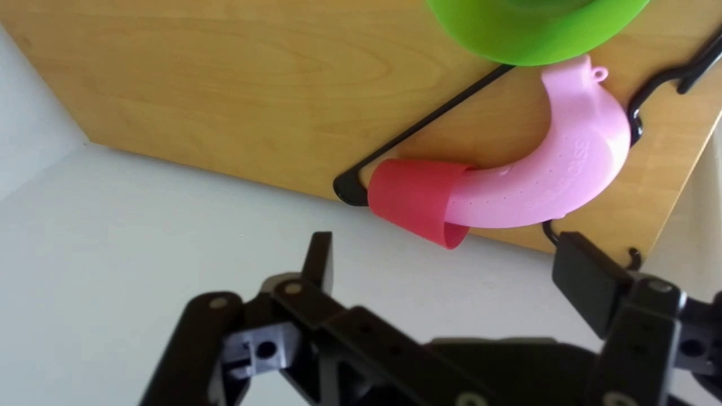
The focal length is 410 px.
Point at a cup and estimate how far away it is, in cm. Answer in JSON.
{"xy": [414, 194], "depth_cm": 35.0}
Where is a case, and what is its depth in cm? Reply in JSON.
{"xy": [541, 180], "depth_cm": 31.6}
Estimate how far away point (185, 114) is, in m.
0.520
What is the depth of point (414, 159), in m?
0.403
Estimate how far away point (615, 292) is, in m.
0.123
